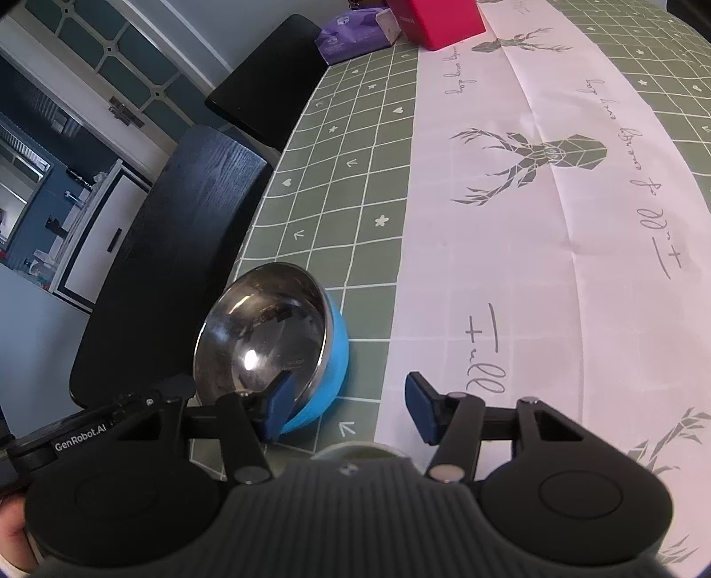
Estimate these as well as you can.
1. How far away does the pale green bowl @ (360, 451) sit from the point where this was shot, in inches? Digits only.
6.9
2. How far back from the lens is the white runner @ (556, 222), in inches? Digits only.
8.7
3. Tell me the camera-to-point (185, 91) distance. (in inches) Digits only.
43.4
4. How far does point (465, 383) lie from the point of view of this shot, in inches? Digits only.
8.2
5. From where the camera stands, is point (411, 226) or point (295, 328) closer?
point (295, 328)
